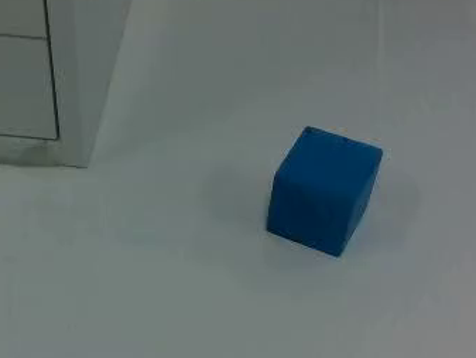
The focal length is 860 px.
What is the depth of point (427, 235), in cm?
53.1
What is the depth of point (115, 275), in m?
0.515
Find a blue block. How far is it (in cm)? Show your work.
Location: (322, 188)
Opposite edges: (303, 243), (339, 134)
Span in the image = sqrt((339 - 303)^2 + (243 - 134)^2) = 115 px
Physical span ≈ 6.7 cm
Distance from the camera = focal length * physical span / span in the image = 860 * 6.7 / 115 = 50.1 cm
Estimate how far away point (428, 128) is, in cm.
59.7
